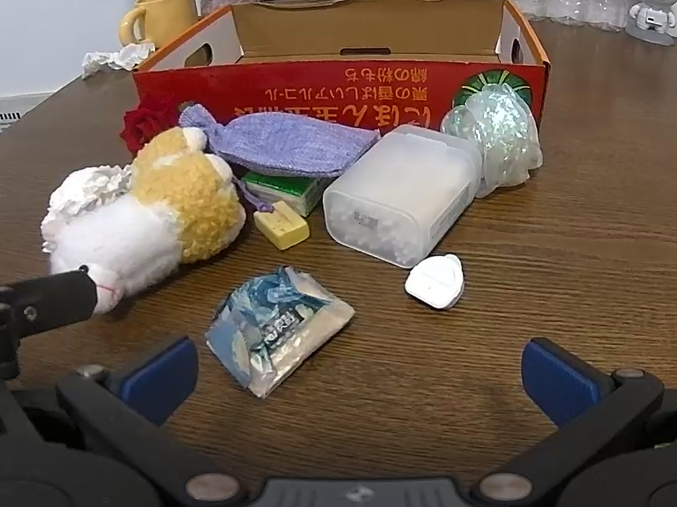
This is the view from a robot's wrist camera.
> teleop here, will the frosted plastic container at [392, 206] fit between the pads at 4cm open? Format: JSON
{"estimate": false}
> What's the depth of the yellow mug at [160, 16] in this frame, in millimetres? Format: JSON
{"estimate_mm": 652}
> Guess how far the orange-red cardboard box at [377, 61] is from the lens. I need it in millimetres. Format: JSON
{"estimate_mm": 345}
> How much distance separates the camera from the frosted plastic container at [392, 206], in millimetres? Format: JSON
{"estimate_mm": 261}
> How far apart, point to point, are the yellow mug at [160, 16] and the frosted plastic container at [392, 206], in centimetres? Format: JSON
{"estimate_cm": 58.2}
